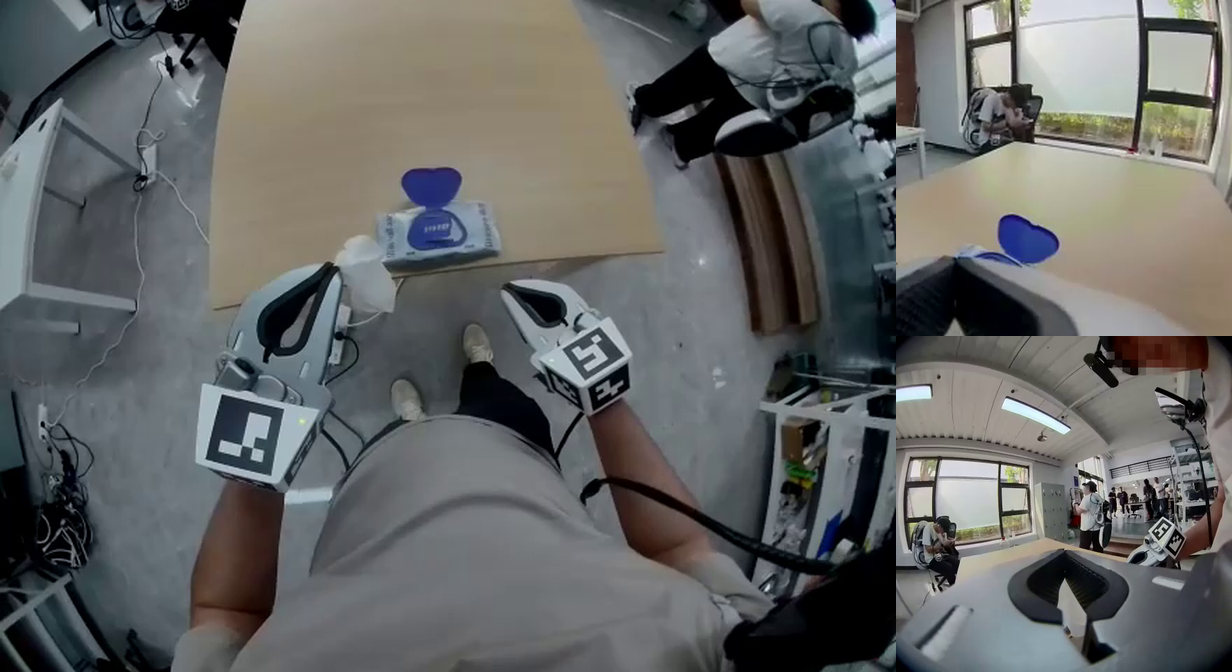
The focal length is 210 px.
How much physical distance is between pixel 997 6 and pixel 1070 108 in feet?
6.632

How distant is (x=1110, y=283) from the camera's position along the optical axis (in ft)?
1.291

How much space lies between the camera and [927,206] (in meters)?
0.495

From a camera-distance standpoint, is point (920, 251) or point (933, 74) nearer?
point (920, 251)

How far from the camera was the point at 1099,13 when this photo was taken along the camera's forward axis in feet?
8.660

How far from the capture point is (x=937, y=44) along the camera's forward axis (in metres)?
2.923

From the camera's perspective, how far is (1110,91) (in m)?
2.977

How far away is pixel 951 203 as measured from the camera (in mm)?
532

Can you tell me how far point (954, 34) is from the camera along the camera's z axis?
281.2 cm

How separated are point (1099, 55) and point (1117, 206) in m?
2.718

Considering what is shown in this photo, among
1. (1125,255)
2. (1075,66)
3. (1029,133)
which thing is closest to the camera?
(1125,255)

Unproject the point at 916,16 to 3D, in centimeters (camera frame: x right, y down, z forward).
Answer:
(-230.6, -279.6, 255.6)

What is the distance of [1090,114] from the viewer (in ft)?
10.315

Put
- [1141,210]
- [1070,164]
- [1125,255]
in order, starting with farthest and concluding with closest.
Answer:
[1070,164]
[1141,210]
[1125,255]

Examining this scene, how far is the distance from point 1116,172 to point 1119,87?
2335mm

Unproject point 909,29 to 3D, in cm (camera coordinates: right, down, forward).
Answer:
(-268.2, -276.7, 280.4)

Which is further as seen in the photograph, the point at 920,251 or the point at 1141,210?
the point at 1141,210

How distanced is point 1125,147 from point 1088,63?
123.2 cm

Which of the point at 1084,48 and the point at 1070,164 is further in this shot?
the point at 1084,48

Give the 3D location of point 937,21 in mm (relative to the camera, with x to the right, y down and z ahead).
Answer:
(-1963, -2669, 2769)

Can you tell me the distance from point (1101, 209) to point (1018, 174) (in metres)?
0.331

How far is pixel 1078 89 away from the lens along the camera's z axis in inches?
120.21

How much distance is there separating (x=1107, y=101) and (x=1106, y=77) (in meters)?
0.315
